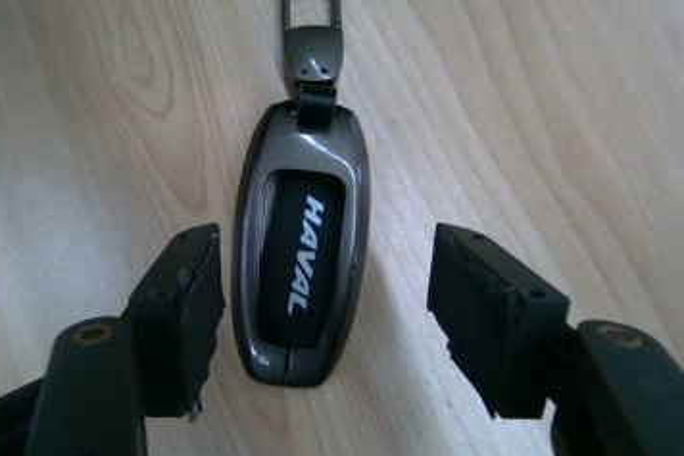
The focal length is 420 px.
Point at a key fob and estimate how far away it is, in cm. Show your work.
Position in the image: (302, 212)
Edge pixels: (287, 383), (310, 124)
Size in the image = √((310 − 287)² + (383 − 124)²) = 260 px
Real size ≈ 7.9 cm
Depth = focal length × real size ÷ size in the image = 420 × 7.9 ÷ 260 = 12.8 cm
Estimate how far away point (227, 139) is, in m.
0.149
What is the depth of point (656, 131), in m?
0.145
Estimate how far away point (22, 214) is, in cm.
14.9
